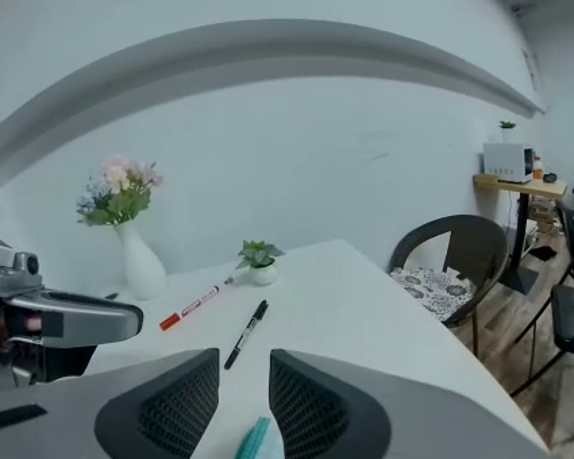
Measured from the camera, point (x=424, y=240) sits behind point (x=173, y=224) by 37.3 cm.
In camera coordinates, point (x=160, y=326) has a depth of 29.4 cm.
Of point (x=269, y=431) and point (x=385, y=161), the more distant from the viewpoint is point (x=385, y=161).
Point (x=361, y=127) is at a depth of 85.8 cm.
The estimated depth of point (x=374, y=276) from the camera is 36.6 cm.
